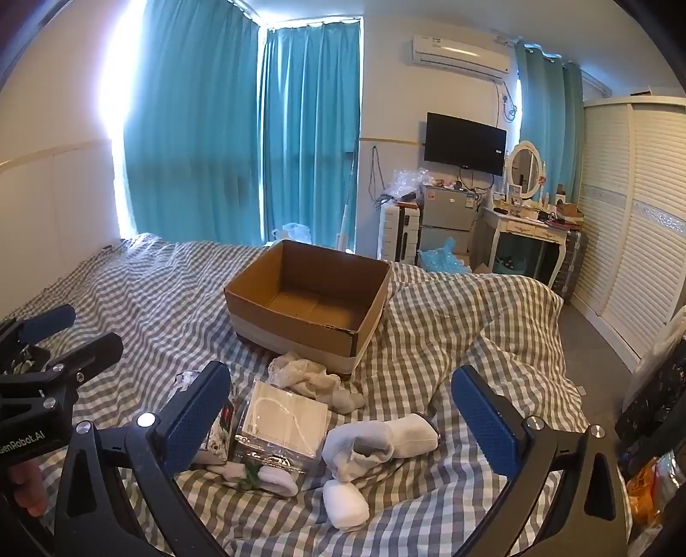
Nearer to camera: the spot at (404, 284), or the spot at (376, 461)?
Answer:
The spot at (376, 461)
What's the z-distance of the spot at (371, 245) from the camera, in centimetres? A rough figure will do. Spell it out.
Answer:
Two hundred thirty-seven centimetres
Let me know the depth of the spot at (169, 92). [centimetres] A rough figure will do. Spell it out.
Answer:
Ninety-three centimetres
Where along the depth axis is the spot at (379, 367), counting from the camera, in centimetres? A rough figure will do. Spell it out.
Answer:
Forty centimetres
the depth at the spot at (181, 130), in centimetres? A rough figure will do. Spell it out.
Answer:
One hundred fifteen centimetres
How far does the camera sit from the spot at (361, 231), in centimetres? A rough figure will do. Spell it out.
Answer:
Two hundred thirty-four centimetres
